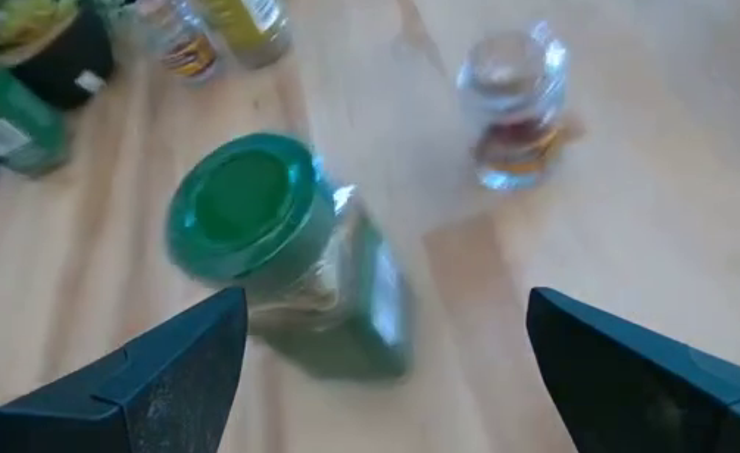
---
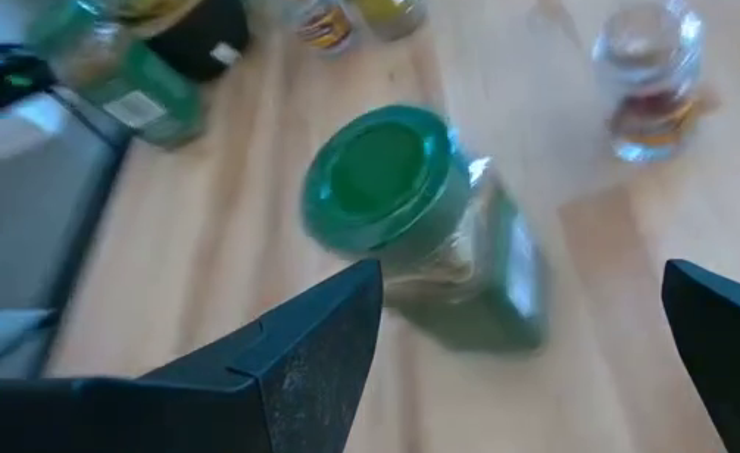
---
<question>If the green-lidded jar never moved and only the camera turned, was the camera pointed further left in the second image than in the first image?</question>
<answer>yes</answer>
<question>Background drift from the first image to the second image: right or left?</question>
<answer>right</answer>
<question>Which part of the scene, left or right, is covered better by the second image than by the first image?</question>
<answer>left</answer>
